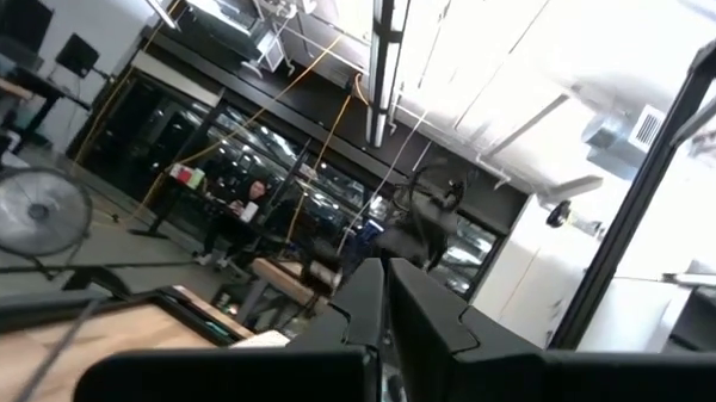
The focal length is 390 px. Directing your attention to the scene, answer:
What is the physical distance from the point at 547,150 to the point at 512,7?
182.1 cm

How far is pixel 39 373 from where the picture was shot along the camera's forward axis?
405 millimetres

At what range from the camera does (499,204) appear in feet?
16.74

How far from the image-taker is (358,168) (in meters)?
5.17

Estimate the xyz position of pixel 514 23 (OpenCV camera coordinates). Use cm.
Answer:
(116.5, -131.9, 288.7)

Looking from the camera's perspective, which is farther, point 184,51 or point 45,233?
point 184,51

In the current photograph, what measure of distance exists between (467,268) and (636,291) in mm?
1776

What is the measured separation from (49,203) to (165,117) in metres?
2.95

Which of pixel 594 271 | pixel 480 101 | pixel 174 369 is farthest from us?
pixel 480 101

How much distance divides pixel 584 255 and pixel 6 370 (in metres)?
5.34

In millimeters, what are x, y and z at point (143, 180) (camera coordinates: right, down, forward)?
(-2791, -263, 4992)

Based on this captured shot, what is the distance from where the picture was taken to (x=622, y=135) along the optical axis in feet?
9.30

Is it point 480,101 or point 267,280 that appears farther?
point 480,101

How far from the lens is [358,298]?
0.256ft

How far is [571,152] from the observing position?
3.91 meters

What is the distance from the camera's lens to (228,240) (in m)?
5.03

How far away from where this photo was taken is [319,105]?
17.314ft

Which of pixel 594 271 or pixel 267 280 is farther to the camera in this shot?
pixel 267 280

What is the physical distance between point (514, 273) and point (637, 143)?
93.74 inches

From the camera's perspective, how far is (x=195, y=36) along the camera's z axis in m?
5.27

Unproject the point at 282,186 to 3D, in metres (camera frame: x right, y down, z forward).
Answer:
(-0.981, -0.183, 5.010)

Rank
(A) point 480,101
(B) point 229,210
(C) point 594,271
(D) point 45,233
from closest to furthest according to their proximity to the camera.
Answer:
(C) point 594,271, (D) point 45,233, (A) point 480,101, (B) point 229,210

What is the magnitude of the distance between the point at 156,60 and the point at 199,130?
1.16 metres
